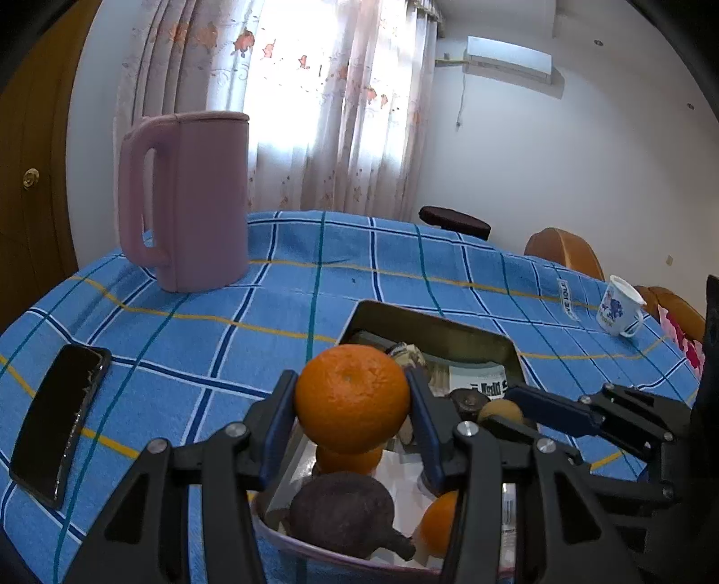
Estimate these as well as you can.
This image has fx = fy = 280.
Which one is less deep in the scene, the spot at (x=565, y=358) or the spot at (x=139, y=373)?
The spot at (x=139, y=373).
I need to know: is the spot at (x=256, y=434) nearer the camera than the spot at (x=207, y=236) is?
Yes.
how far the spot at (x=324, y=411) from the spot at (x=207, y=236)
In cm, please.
About 27.0 cm.
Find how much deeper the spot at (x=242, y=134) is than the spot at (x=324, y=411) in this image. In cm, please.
About 16.4 cm.
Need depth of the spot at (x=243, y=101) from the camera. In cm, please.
About 72.5 cm.
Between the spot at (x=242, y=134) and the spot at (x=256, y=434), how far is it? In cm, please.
About 31.5 cm.
